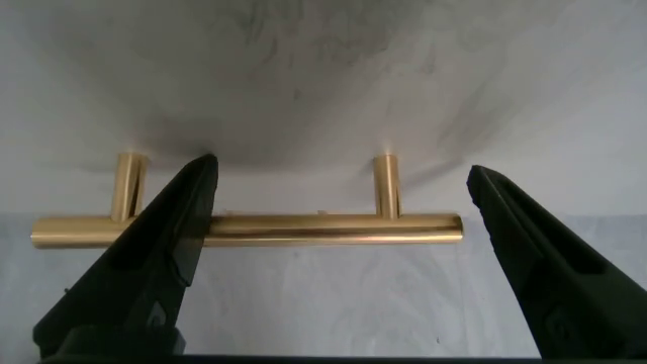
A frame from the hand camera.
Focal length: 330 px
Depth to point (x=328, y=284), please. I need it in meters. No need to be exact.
0.49 meters
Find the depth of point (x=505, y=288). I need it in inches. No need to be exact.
20 inches
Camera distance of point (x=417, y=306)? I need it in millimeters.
487 millimeters
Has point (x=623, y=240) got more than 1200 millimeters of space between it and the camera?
No
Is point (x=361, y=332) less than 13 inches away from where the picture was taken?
No
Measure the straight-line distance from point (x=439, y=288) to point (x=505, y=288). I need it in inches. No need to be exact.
4 inches
